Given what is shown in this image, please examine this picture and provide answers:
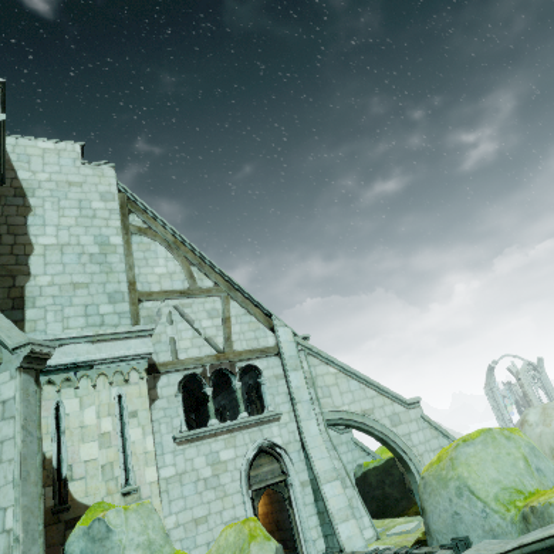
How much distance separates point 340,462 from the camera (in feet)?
50.6

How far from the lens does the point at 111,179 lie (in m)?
15.8

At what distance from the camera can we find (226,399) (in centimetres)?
2146

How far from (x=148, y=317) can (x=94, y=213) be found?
3.77 m

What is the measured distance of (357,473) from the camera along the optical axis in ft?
67.4

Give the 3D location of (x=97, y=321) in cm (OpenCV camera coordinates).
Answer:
(-506, 119, 1359)

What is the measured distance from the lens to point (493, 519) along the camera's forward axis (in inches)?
394

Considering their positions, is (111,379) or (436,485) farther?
(111,379)

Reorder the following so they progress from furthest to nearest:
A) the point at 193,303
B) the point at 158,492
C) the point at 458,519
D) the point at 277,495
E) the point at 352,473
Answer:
the point at 352,473, the point at 277,495, the point at 193,303, the point at 158,492, the point at 458,519

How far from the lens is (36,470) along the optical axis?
27.7ft

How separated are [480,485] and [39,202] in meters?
14.3

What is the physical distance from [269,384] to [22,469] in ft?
27.9

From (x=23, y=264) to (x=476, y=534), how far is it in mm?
13313

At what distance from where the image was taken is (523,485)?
33.7 feet

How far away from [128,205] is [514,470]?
1396 cm

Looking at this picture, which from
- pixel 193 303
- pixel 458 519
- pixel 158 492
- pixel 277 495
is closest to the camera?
pixel 458 519

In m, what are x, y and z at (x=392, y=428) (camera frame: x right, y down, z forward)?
(4.27, 5.41, 16.89)

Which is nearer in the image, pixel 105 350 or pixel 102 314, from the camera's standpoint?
pixel 105 350

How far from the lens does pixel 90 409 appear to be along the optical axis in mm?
12259

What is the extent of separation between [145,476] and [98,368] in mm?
2960

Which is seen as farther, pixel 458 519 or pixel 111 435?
pixel 111 435

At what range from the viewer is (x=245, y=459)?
14.3 m

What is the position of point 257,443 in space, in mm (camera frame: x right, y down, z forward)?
(-518, 5036, 14656)
